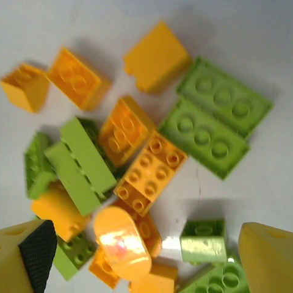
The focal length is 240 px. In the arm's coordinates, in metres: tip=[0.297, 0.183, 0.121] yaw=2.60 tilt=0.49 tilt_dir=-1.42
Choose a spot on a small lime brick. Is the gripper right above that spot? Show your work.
Small lime brick: pixel (204, 241)
Spot straight below the gripper: (189, 175)
Offset right in the image ~ 0.018 m
Offset up in the image ~ -0.039 m
Image right, in the arm's axes = (cos(yaw), sin(yaw)) = (cos(2.60), sin(2.60)) = (-0.857, 0.516)
Image up, in the arm's axes = (-sin(yaw), cos(yaw)) = (-0.516, -0.857)
Move = offset right * image right + offset up * image up = 0.018 * (-0.857, 0.516) + (-0.039) * (-0.516, -0.857) = (0.005, 0.043) m
Goal = tip + move = (0.297, 0.183) + (0.005, 0.043) = (0.302, 0.226) m
Distance to move = sqrt(0.005**2 + 0.043**2) = 0.043 m
Lined up (within 0.02 m)? 0.043 >= 0.02, so no
